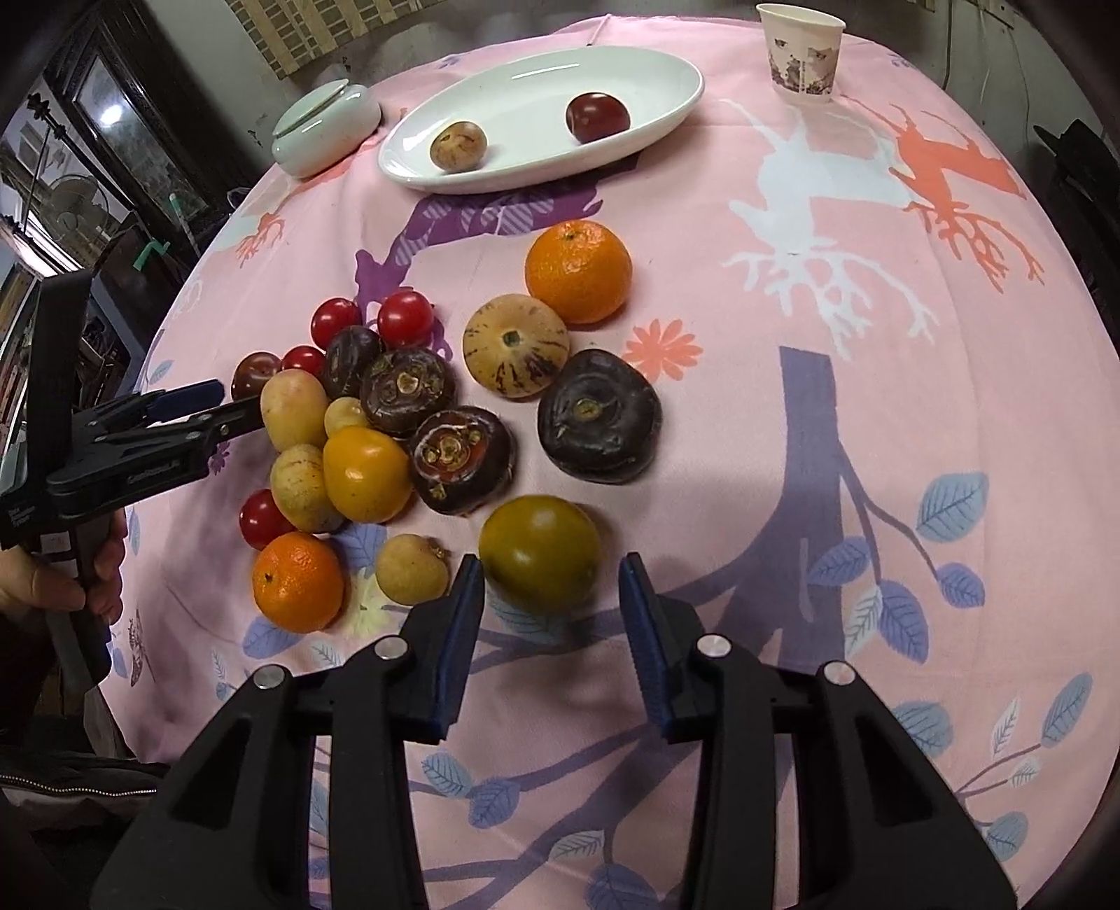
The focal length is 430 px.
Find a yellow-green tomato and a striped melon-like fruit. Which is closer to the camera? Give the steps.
Yellow-green tomato: pixel (540, 554), depth ≈ 12.3 cm
Striped melon-like fruit: pixel (515, 347), depth ≈ 15.8 cm
Compare the depths: 12.3 < 15.8
Answer: yellow-green tomato
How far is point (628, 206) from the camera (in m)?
0.207
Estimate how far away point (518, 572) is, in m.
0.124
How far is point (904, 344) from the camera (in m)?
0.139
